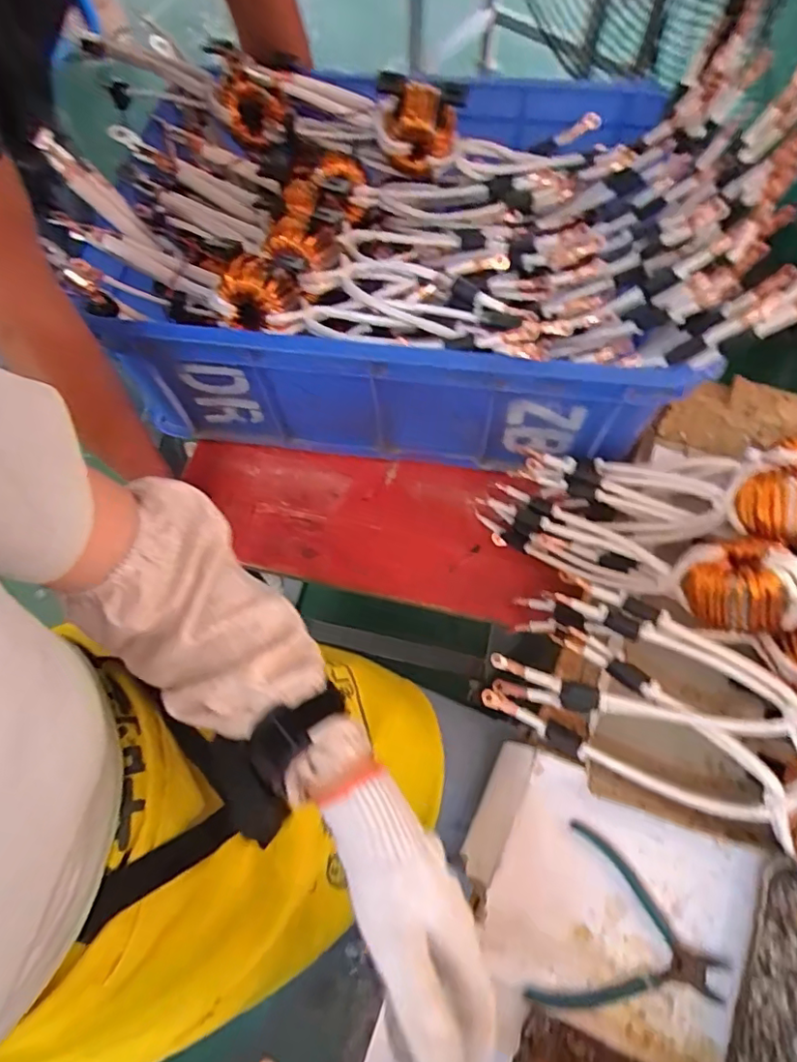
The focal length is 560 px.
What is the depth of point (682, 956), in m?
0.42
